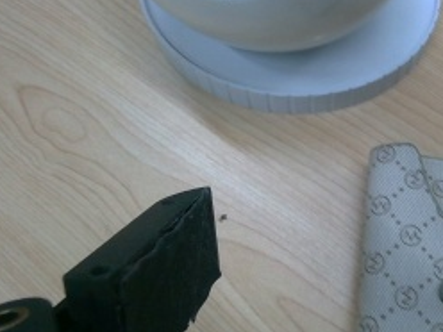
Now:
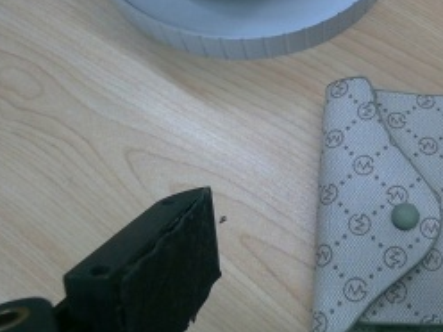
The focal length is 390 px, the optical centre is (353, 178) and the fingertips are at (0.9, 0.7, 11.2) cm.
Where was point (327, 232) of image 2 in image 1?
[373, 304]
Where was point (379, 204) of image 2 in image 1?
[426, 277]
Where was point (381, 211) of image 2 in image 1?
[428, 285]
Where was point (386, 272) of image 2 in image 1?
out of view
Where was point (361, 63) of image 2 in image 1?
[402, 124]
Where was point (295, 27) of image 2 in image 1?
[341, 87]
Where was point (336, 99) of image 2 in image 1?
[383, 163]
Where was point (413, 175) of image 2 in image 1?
out of view
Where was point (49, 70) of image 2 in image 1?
[94, 113]
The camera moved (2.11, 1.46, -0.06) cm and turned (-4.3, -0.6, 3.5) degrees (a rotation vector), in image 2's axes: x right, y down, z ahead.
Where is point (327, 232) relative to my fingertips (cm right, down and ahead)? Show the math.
In image 1: (373, 304)
Lens distortion: small
With the camera's turn undone = (373, 304) rotated by (4.3, 0.6, -3.5) degrees = (383, 271)
Parallax in x = 383 - 327 = 56 px
Pixels from centre = 383 - 353 = 30 px
Depth = (focal length * move right - pixels from centre * move ahead) / parallax = (390 * 2.11 - 30 * (-0.06)) / 56 = (822.9 - (-1.8)) / 56 = 824.7 / 56 = 14.7 cm
Right of the camera = (x - centre x) * depth / focal length = (327 - 353) * 14.7 / 390 = -1.0 cm
Down from the camera = (y - centre y) * depth / focal length = (232 - 178) * 14.7 / 390 = 2.0 cm
From the fingertips = (right, down, depth) - fingertips = (-1.0, 2.0, 14.7) - (0.9, 0.7, 11.2) = (-1.9, 1.3, 3.5) cm
If I closed now, would that point be between the fingertips? no
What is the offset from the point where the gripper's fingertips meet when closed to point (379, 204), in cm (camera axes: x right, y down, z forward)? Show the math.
In image 1: (426, 277)
Lens distortion: small
With the camera's turn undone = (426, 277) rotated by (4.3, 0.6, -3.5) degrees = (434, 242)
Parallax in x = 434 - 379 = 55 px
Pixels from centre = 434 - 353 = 81 px
Depth = (focal length * move right - pixels from centre * move ahead) / parallax = (390 * 2.11 - 81 * (-0.06)) / 55 = (822.9 - (-4.86)) / 55 = 827.76 / 55 = 15.1 cm
Right of the camera = (x - centre x) * depth / focal length = (379 - 353) * 15.1 / 390 = 1.0 cm
Down from the camera = (y - centre y) * depth / focal length = (204 - 178) * 15.1 / 390 = 1.0 cm
From the fingertips = (right, down, depth) - fingertips = (1.0, 1.0, 15.1) - (0.9, 0.7, 11.2) = (0.1, 0.3, 3.9) cm
If I closed now, would that point be between the fingertips? no
